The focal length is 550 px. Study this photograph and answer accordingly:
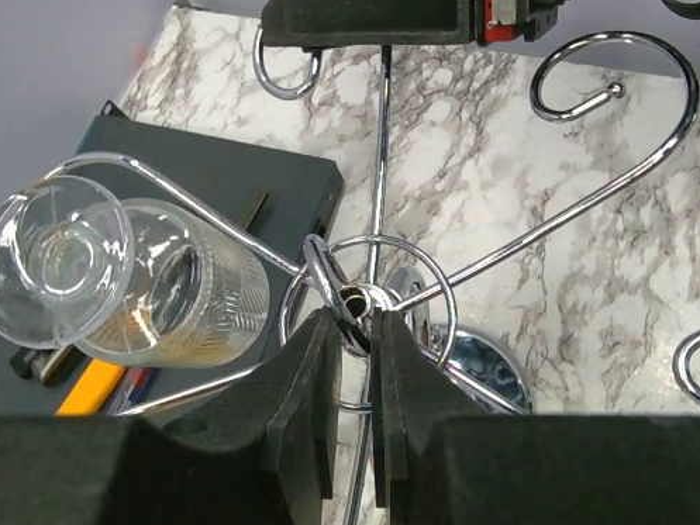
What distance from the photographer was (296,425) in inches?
3.32

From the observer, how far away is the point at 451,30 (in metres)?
0.169

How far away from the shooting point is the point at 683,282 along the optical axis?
1.500 feet

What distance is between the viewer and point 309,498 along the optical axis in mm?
101

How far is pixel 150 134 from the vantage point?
23.12 inches

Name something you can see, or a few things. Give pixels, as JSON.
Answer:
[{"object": "rack", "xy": [559, 220]}]

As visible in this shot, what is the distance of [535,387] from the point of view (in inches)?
17.99

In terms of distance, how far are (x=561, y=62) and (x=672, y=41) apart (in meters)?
0.105

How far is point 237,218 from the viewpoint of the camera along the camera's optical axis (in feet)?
1.722

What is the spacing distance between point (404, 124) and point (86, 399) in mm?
393

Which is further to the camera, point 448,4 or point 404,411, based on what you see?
point 448,4

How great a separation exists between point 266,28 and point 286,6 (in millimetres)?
11

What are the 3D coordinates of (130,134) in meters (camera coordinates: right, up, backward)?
(-0.232, 0.136, -0.594)

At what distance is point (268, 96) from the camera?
62.7cm

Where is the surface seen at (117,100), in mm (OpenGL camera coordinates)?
(-278, 195, -672)

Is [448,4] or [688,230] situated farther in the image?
[688,230]

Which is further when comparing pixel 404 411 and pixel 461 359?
pixel 461 359

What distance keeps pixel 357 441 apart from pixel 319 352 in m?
0.374
